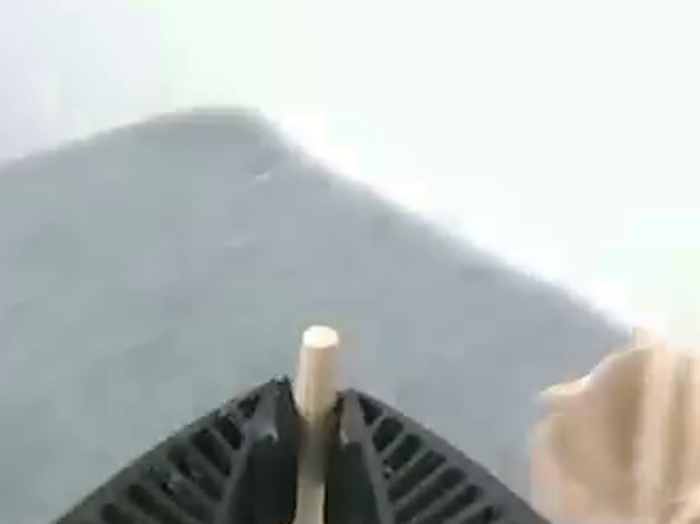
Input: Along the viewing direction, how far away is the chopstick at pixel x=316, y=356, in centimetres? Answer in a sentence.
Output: The chopstick at pixel x=316, y=356 is at a depth of 12.5 centimetres.
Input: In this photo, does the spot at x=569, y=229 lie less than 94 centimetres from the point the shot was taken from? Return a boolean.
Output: True
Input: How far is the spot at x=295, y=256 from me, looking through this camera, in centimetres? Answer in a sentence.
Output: The spot at x=295, y=256 is at a depth of 60.7 centimetres.
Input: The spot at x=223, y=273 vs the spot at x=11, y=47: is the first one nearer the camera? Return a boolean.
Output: True
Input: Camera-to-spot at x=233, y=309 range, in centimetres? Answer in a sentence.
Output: The distance from the camera to the spot at x=233, y=309 is 56.0 centimetres.
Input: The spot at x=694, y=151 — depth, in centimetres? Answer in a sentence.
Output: As far as I can tell, the spot at x=694, y=151 is 51.4 centimetres from the camera.
